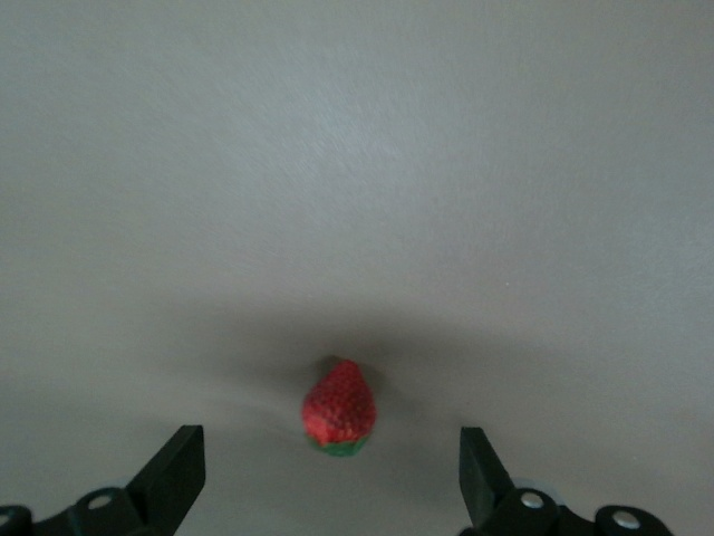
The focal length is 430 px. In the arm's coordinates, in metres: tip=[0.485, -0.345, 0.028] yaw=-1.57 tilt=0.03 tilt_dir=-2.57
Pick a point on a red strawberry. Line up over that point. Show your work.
Red strawberry: pixel (338, 407)
Spot straight below the gripper: (334, 426)
Error right in the picture ≈ 0.002 m
Error up in the picture ≈ 0.006 m
Picture right, in the arm's axes = (cos(yaw), sin(yaw)) = (cos(-1.57), sin(-1.57)) = (0.001, -1.000)
Picture up, in the arm's axes = (-sin(yaw), cos(yaw)) = (1.000, 0.001)
Move = error right · picture right + error up · picture up = 0.002 · (0.001, -1.000) + 0.006 · (1.000, 0.001) = (0.006, -0.002) m
New position = tip + move = (0.485, -0.345) + (0.006, -0.002) = (0.491, -0.347) m
Distance to move = √(0.006² + (-0.002)²) = 0.006 m
Lined up before moving (within 0.02 m)? 0.006 < 0.02, so yes
